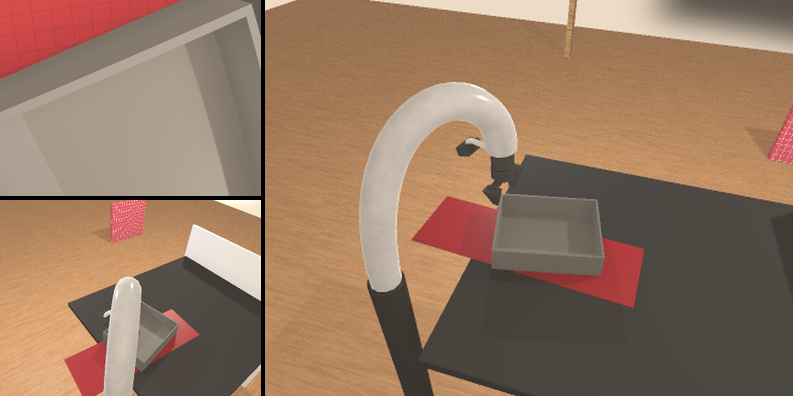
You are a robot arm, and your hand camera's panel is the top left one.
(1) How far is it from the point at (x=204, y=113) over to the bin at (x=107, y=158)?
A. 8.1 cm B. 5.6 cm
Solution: A
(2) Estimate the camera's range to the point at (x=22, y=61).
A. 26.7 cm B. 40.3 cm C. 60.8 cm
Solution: A
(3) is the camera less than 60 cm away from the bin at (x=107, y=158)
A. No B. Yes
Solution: B
